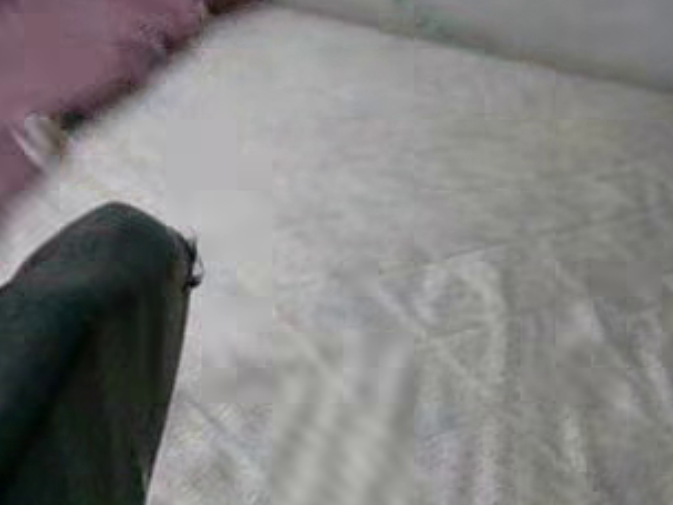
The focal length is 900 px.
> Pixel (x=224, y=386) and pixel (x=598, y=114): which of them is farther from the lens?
pixel (x=598, y=114)
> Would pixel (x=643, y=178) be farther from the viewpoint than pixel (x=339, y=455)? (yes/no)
yes
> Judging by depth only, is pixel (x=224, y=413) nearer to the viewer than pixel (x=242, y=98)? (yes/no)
yes
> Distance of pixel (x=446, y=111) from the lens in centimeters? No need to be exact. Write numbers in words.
one hundred eleven centimetres
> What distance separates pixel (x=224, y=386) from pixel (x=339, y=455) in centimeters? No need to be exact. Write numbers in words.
ten centimetres
